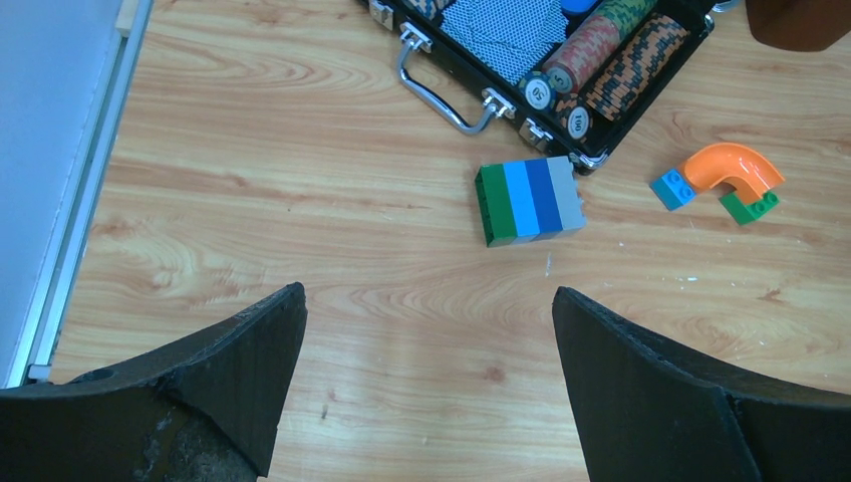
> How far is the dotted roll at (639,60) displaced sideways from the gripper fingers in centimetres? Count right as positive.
18.5
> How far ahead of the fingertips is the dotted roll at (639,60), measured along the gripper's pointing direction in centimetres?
29.1
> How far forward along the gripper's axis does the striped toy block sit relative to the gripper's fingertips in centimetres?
17.0
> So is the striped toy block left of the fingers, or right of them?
right
